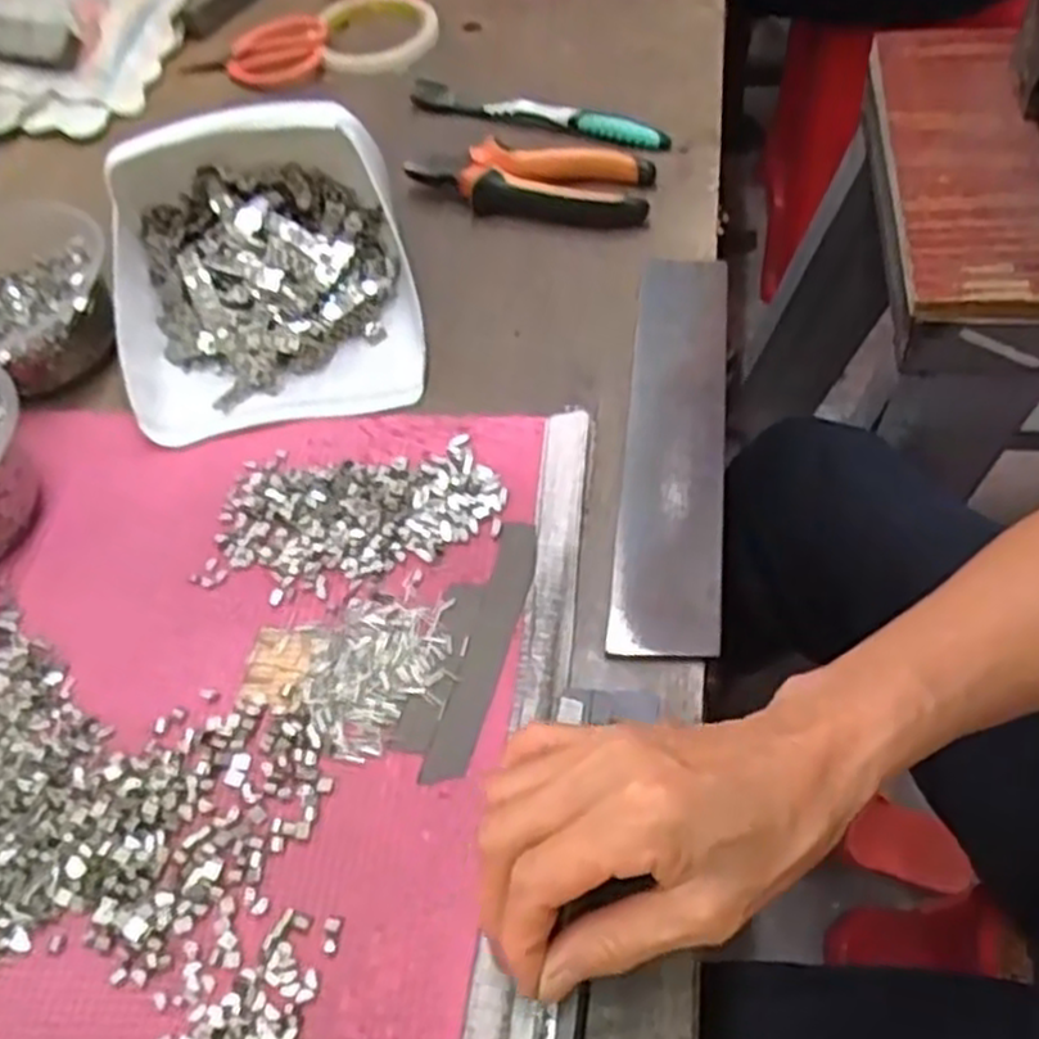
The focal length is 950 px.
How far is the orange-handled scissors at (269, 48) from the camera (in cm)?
70.3
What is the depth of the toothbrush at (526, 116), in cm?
63.6
